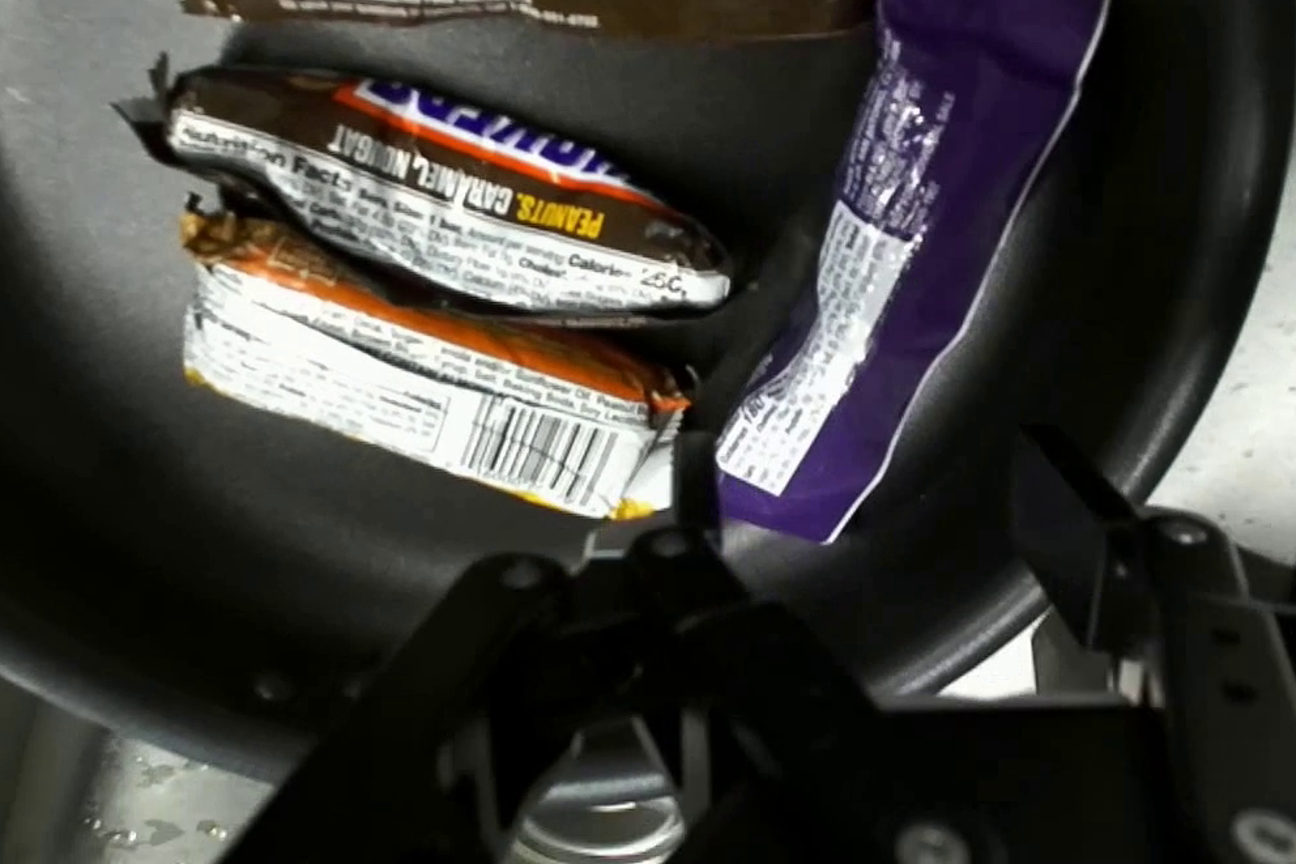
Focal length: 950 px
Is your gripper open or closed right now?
My gripper is open, with its jaws apart.
Measure the width of the brown peanut-caramel bar at x=461, y=204 from the image. Use cm. A rough figure will do.
The width of the brown peanut-caramel bar at x=461, y=204 is 4 centimetres.
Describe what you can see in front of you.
I see a dark, round pan holding several wrapped snacks: a brown Snickers bar, an orange and white packet with a barcode, and a long purple packet. Part of another brown wrapper shows at the top edge. My black gripper reaches in from the bottom, and a pale surface is visible around the pan.
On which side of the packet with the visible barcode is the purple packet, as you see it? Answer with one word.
Right
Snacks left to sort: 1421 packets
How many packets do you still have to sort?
I still have 1421 packets to sort.
What is the Euclidean distance between the brown peanut-caramel bar at x=461, y=204 and the purple-wrapped bar at x=958, y=186? Use cm. A rough figure will do.
In the real scene, the brown peanut-caramel bar at x=461, y=204 and the purple-wrapped bar at x=958, y=186 are separated by 10 centimetres, point to point.
